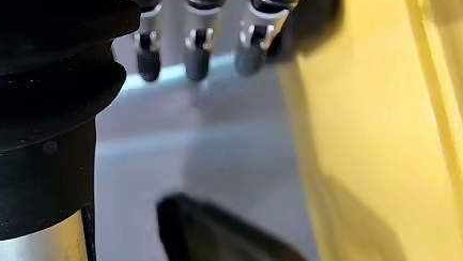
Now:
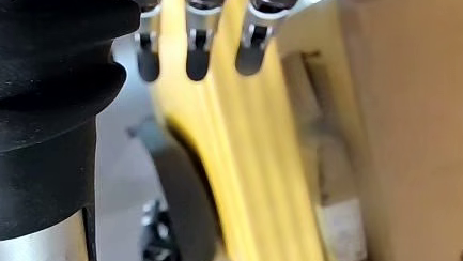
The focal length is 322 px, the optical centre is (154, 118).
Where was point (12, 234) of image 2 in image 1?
on the gripper
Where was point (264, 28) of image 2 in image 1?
on the gripper
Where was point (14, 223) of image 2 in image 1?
on the gripper
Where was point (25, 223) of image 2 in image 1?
on the gripper
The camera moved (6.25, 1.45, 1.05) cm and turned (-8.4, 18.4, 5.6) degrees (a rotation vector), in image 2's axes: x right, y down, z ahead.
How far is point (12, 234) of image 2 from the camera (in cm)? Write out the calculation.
In image 1: it moves with the camera, so can't triangulate
Depth ≈ 8.2 cm
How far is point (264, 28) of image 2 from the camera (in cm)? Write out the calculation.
In image 1: it moves with the camera, so can't triangulate
Depth ≈ 14.2 cm
